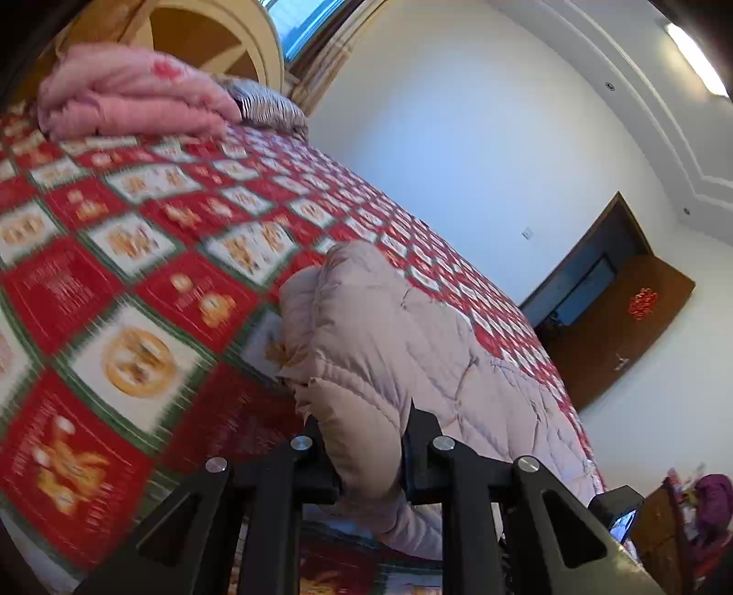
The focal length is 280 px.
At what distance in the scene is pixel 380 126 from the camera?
1663 mm

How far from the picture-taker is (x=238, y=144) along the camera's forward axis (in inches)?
24.30

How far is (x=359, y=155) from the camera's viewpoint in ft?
5.850

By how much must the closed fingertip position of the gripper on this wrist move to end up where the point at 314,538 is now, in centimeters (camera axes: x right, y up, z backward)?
(-3.5, -11.2, -0.7)

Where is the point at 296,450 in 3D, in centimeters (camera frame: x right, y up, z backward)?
(-2.1, -4.1, -7.5)

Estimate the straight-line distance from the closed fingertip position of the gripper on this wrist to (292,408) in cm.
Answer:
11.1

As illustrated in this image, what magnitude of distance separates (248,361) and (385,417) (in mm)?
165

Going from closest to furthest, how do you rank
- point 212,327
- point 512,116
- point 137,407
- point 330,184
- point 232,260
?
1. point 137,407
2. point 212,327
3. point 232,260
4. point 330,184
5. point 512,116

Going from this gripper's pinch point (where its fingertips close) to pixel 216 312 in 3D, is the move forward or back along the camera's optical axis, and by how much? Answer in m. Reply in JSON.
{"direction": "forward", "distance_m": 0.098}

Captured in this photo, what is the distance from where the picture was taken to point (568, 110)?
1.368 m

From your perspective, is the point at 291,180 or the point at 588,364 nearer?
the point at 291,180

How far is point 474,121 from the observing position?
1.576 m

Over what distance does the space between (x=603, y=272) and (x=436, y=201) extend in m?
2.468

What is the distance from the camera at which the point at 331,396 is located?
0.279 ft

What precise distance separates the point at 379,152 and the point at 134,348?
6.522 ft

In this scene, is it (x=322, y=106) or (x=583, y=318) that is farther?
(x=583, y=318)

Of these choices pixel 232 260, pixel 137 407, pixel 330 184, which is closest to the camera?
pixel 137 407

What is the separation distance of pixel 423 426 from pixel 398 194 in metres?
2.016

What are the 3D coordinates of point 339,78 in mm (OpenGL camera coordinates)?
(-203, 1635, -1489)

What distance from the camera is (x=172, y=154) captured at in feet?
1.221

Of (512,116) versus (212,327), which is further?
(512,116)

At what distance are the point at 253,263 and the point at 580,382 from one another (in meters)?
2.684

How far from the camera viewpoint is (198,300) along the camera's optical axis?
0.223m

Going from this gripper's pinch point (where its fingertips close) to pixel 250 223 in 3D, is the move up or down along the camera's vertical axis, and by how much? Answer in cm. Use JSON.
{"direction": "up", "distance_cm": 16.4}

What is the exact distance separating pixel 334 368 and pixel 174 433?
129 millimetres

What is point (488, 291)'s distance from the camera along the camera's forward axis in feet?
3.630

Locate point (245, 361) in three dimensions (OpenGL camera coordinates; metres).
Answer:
(-0.100, -0.041, -0.215)
